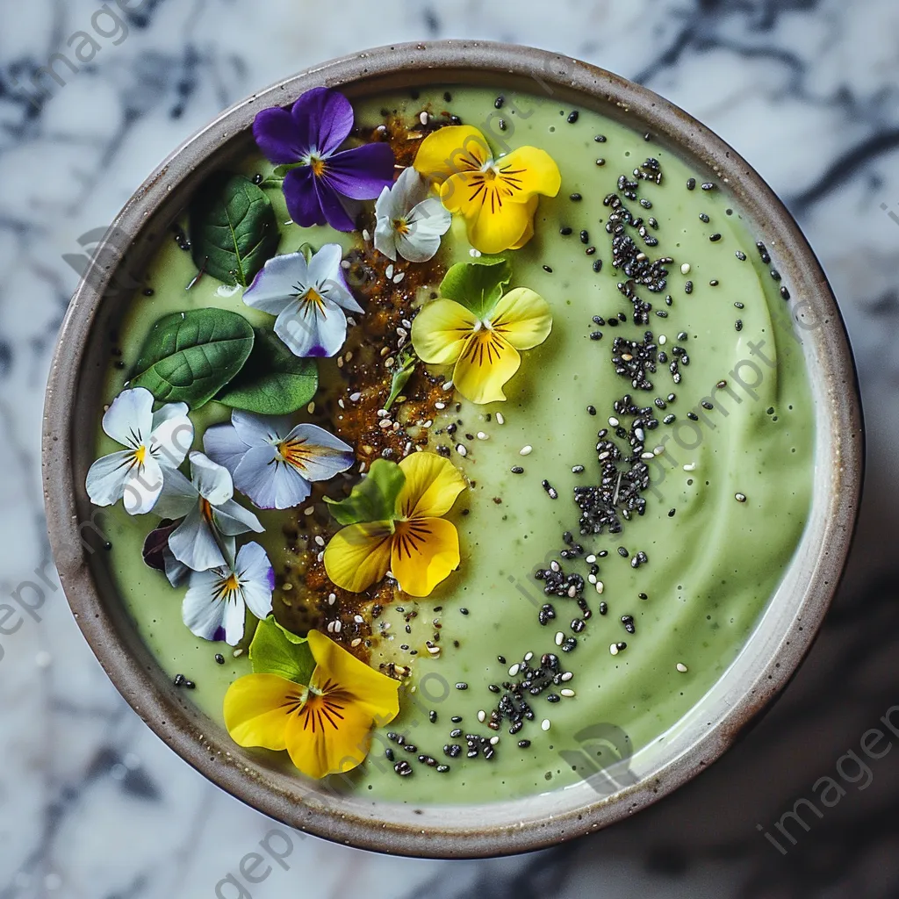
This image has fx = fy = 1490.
Prompt: Not the length, the width: how wide is the purple pansy flower at pixel [323, 159]? Round it. Spell it out.
Response: three centimetres

Prompt: Not the length, the width: how wide is the ceramic bowl at pixel [502, 816]? Round it. Spell it out.
Response: fifteen centimetres

Prompt: Not the length, the width: how wide is the edible flower at pixel [310, 703]? Round it. Spell it out.
Response: three centimetres

Prompt: Tell me the distance from the camera to the edible flower at pixel [310, 703]. Round it. Spell it out.
Response: twenty-nine centimetres

Prompt: The length of the pale violet flower at pixel [275, 457] is what? Round it. Spell it out.
Response: three centimetres

Prompt: How far away does the purple pansy flower at pixel [323, 159] sit from the point where this was shot? Round it. Spell it out.
Response: twenty-eight centimetres

